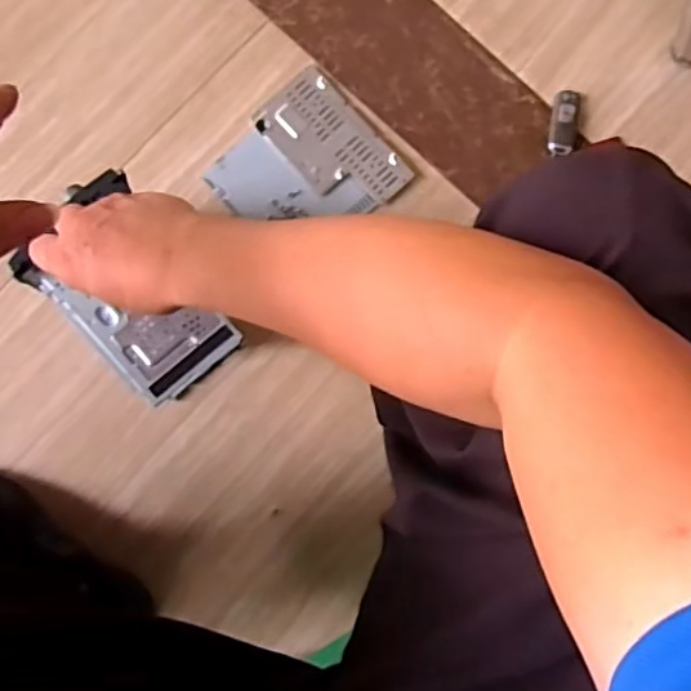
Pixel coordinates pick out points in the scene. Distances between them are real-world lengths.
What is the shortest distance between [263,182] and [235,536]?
0.39 m

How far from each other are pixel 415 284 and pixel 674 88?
0.72 meters

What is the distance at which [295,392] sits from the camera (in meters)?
0.81

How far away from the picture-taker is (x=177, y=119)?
0.83 metres

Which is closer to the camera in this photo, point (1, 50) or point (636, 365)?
point (636, 365)

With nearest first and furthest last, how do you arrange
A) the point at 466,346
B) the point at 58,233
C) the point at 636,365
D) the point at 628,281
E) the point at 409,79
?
the point at 636,365, the point at 466,346, the point at 628,281, the point at 58,233, the point at 409,79

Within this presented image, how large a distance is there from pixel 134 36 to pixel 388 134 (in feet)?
1.03

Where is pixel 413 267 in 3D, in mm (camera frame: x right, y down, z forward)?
(31, -36, 337)

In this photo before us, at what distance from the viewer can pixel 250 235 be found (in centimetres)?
40.2

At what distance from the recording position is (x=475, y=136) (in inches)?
33.55

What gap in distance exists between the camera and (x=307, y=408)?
0.81 m

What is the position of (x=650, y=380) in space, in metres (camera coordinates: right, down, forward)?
(0.108, 0.013, 0.257)

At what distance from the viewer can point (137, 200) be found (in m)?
0.47

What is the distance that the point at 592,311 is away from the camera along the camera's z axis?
289 mm

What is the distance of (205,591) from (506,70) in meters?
0.68

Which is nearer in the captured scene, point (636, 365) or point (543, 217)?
point (636, 365)

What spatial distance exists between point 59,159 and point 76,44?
0.473 feet

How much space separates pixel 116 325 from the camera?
2.003 ft

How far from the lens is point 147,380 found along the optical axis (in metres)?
0.61

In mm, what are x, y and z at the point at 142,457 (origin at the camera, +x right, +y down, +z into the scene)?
(-217, 119, 779)

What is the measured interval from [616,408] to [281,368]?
0.57m

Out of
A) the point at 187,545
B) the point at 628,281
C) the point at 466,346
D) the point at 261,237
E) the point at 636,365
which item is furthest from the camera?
the point at 187,545
